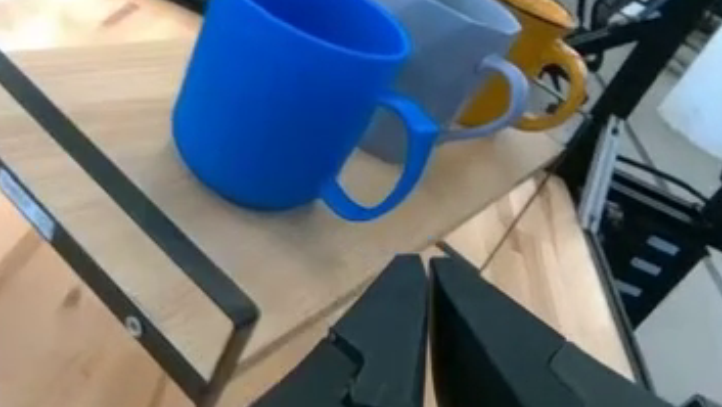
[request] Say the depth of the spot at (101, 70). I need it in cm. Return JSON.
[reply] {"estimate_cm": 34.0}
[request] Which is further off, the spot at (129, 350) or the spot at (127, 166)? Return JSON.
[reply] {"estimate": "spot at (129, 350)"}
[request] Work out how far the spot at (29, 158) is from the camera's viewpoint. I need it in cm. Return JSON.
[reply] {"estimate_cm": 27.0}
[request] From where this photo was taken, how far away is the spot at (391, 405) (cm)? Return JSON.
[reply] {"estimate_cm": 6.1}
